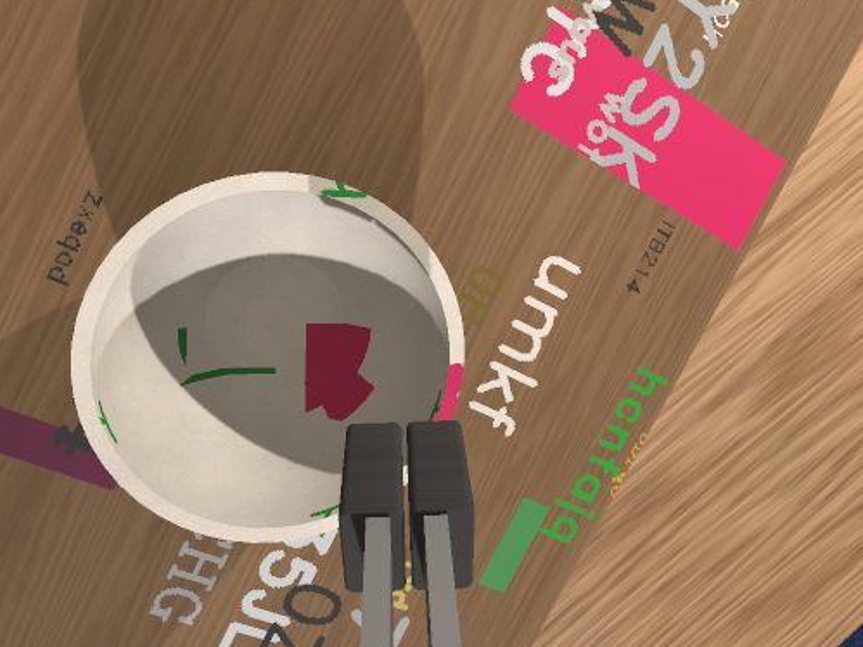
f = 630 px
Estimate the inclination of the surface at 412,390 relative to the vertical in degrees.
18
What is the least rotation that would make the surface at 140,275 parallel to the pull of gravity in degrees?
20
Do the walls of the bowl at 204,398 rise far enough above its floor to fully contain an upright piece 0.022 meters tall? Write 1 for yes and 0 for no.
1
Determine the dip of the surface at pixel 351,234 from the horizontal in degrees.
59
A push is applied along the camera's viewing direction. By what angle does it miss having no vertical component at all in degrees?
69
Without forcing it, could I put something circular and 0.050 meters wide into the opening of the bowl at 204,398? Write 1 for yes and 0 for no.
1
